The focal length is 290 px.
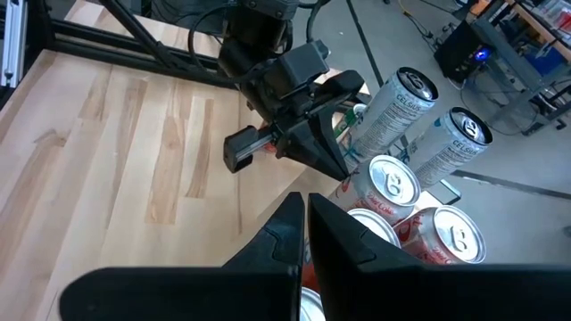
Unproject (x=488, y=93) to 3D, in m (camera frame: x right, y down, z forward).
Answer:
(2.210, -0.693, 3.092)

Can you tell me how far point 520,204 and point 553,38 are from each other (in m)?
1.393

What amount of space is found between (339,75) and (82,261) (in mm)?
394

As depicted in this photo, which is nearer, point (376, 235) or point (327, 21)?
point (376, 235)

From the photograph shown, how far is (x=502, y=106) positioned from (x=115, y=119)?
11.582 feet

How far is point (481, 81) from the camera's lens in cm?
319.2

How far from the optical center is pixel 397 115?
320 mm

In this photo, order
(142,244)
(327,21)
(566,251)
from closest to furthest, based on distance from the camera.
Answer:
(142,244), (566,251), (327,21)

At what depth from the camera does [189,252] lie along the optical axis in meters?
0.417

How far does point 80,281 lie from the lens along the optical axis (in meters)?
0.036

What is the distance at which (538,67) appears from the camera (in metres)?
2.689

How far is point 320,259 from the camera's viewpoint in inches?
3.37

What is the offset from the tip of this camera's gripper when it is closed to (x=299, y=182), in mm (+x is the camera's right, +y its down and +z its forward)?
(10, 14, 268)

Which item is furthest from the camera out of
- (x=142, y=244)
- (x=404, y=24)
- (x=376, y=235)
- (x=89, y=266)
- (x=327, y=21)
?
(x=404, y=24)

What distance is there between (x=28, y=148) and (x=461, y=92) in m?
3.461

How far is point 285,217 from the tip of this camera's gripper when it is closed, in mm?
28

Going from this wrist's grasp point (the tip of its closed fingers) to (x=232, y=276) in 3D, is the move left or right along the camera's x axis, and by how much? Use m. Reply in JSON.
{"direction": "left", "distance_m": 0.017}

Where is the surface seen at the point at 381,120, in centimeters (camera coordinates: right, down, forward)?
(11.3, -4.2, 33.3)

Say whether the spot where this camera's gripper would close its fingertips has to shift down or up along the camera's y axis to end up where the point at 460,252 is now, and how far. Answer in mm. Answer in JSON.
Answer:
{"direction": "down", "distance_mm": 61}

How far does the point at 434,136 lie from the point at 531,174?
117.82 inches

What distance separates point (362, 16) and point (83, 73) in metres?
3.311

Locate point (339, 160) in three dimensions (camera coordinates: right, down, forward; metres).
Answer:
(0.059, 0.003, 0.309)

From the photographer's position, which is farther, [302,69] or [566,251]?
[566,251]

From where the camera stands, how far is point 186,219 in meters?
0.443

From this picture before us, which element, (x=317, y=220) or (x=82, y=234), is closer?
(x=317, y=220)

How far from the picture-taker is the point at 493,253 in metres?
1.776

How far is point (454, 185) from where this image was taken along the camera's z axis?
6.719 ft
